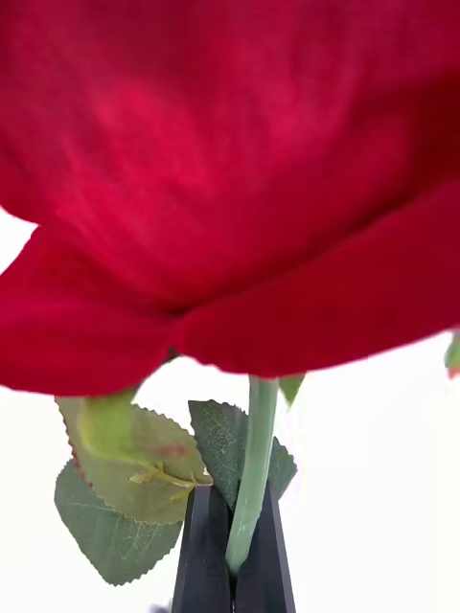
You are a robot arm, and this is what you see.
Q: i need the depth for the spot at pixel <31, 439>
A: The spot at pixel <31, 439> sits about 11.5 in away.
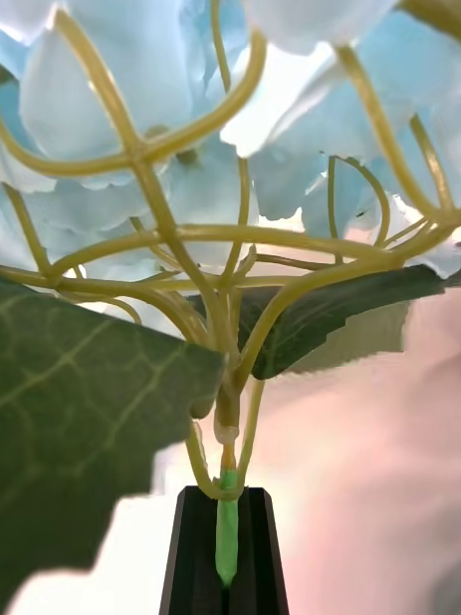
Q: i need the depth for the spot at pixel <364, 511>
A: The spot at pixel <364, 511> sits about 7.6 in away.
